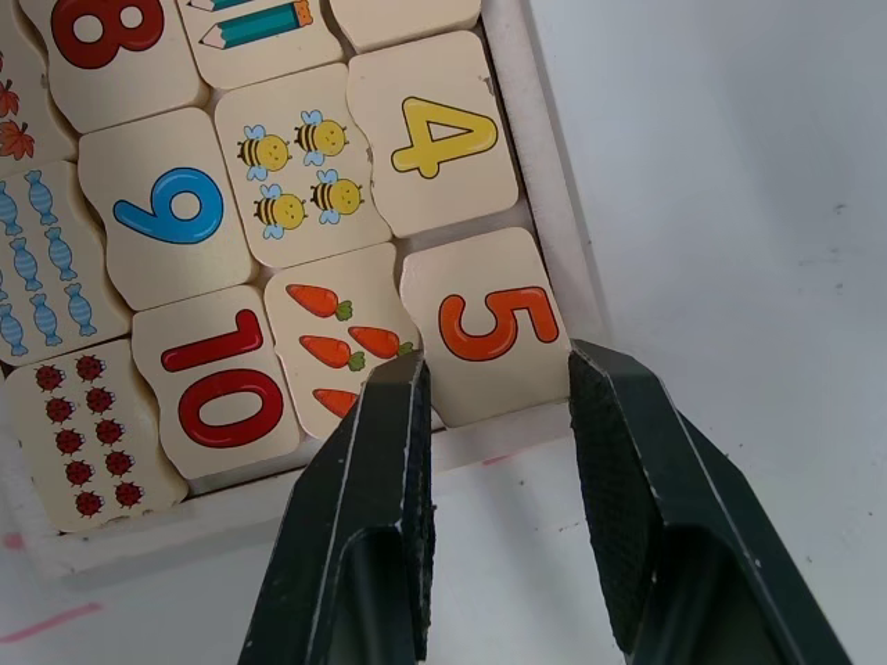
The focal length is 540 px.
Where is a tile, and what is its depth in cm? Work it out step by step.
Pixel: (294, 144)
Edge pixels: (276, 79), (325, 257)
Apparent span = sqrt((325 - 276)^2 + (257 - 79)^2) = 185 px
Actual span: about 3.5 cm
Depth = focal length * actual span / apparent span = 540 * 3.5 / 185 = 10.2 cm
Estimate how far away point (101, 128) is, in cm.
10.4
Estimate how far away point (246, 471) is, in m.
0.12
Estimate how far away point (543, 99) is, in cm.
10.6
